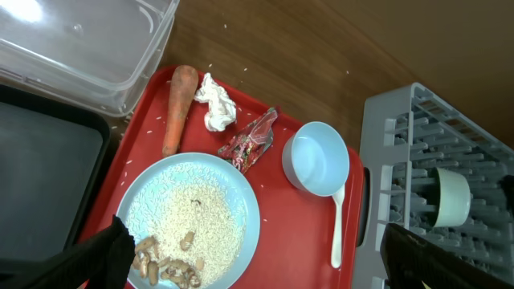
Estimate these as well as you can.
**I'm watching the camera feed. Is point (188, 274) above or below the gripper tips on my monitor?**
below

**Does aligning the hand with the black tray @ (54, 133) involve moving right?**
no

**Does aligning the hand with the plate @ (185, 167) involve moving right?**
no

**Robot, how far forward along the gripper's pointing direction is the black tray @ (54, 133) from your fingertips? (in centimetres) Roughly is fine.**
20 cm

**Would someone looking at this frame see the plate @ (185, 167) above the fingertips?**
yes

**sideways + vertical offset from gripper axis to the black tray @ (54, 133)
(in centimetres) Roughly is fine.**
left: 23 cm; down: 5 cm

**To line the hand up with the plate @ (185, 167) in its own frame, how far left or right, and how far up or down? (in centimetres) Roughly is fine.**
left: 10 cm; down: 11 cm

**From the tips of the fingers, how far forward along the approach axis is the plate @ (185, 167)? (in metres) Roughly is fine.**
0.23 m

